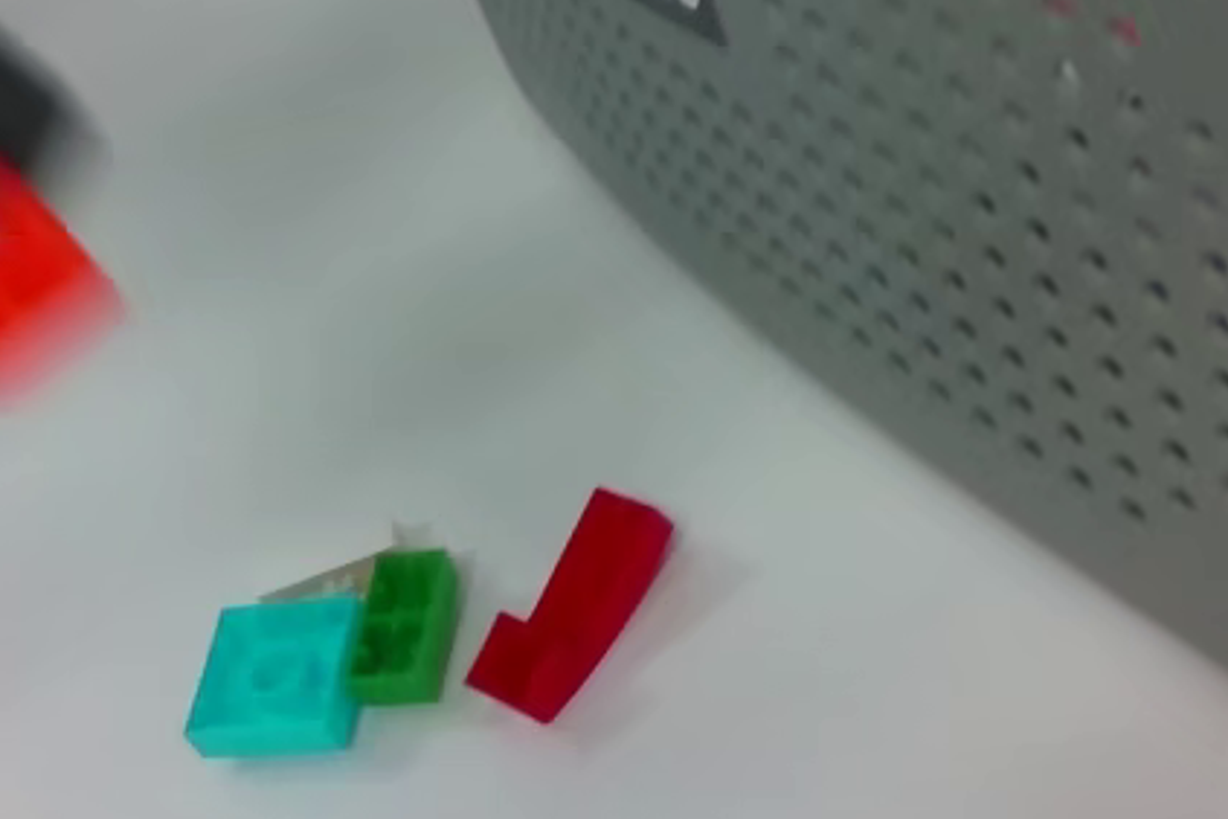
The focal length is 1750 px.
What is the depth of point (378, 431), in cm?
40.6
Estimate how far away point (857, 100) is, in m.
0.263
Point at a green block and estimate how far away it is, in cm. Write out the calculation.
Location: (407, 631)
Edge pixels: (363, 618), (450, 639)
Apparent span = √((450 - 363)² + (639 - 618)²) = 89 px
Actual span ≈ 1.8 cm
Distance = focal length × actual span / apparent span = 1750 × 1.8 / 89 = 35.4 cm
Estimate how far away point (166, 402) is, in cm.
44.5
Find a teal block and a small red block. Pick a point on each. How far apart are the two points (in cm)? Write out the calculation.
Teal block: pixel (271, 698), depth ≈ 34.3 cm
Small red block: pixel (538, 660), depth ≈ 32.8 cm
Difference across the image ≈ 5.2 cm
Depth difference = 34.3 - 32.8 = 1.5 cm
Distance = √(difference across the image² + depth difference²) = √(5.2² + 1.5²) = 5.4 cm
